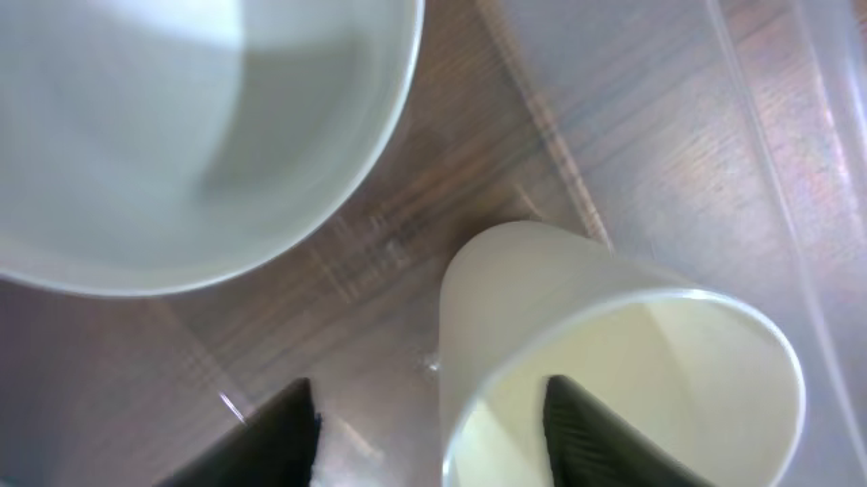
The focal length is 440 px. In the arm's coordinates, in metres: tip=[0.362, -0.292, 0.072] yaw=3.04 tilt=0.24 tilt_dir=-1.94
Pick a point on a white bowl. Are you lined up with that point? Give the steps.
White bowl: pixel (199, 112)
Spot straight below the gripper: (420, 286)
Gap right in the picture ~ -0.065 m
Gap up in the picture ~ 0.063 m
Picture right, in the arm's axes = (cos(yaw), sin(yaw)) = (cos(3.04), sin(3.04)) = (-0.995, 0.101)
Picture up, in the arm's axes = (-sin(yaw), cos(yaw)) = (-0.101, -0.995)
Move = gap right * picture right + gap up * picture up = -0.065 * (-0.995, 0.101) + 0.063 * (-0.101, -0.995) = (0.058, -0.069) m
Target = tip + move = (0.362, -0.292) + (0.058, -0.069) = (0.420, -0.361) m
Distance to move = sqrt(0.058**2 + (-0.069)**2) = 0.090 m
Lined up (within 0.02 m)? 0.090 >= 0.02, so no
